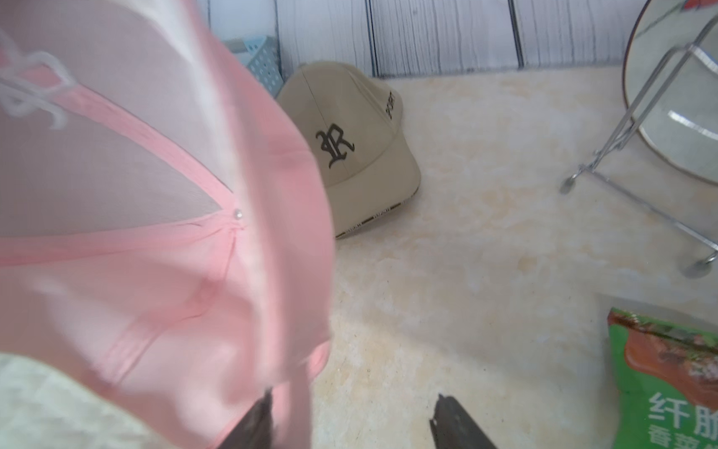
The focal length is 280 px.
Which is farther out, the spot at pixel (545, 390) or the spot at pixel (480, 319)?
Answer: the spot at pixel (480, 319)
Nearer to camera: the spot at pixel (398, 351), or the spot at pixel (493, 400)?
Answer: the spot at pixel (493, 400)
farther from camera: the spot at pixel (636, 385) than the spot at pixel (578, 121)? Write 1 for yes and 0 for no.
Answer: 0
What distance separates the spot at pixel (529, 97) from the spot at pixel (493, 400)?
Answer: about 33.3 centimeters
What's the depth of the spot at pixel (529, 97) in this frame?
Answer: about 36.5 centimeters
